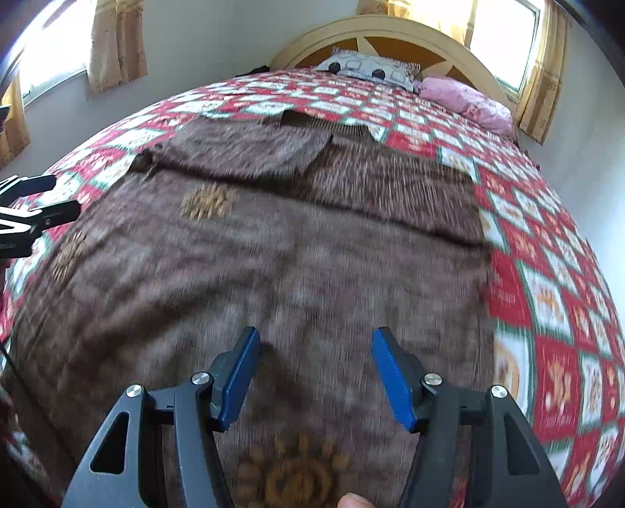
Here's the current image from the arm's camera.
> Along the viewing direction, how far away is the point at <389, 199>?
21.3 centimeters
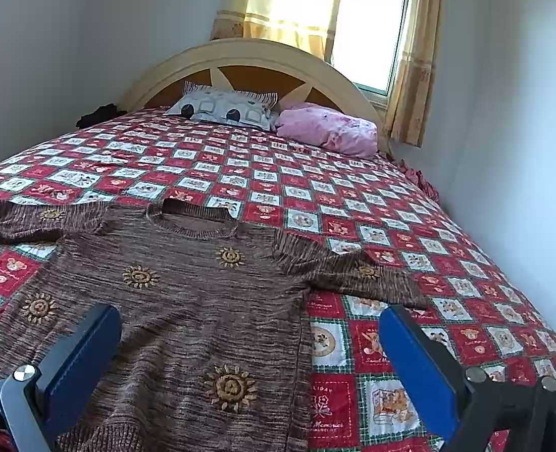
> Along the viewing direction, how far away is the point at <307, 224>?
71.2 centimeters
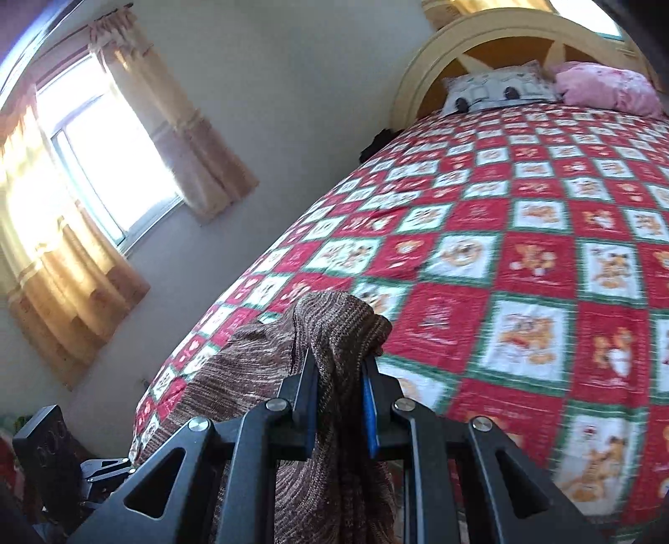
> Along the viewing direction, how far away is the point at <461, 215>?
33.2 centimeters
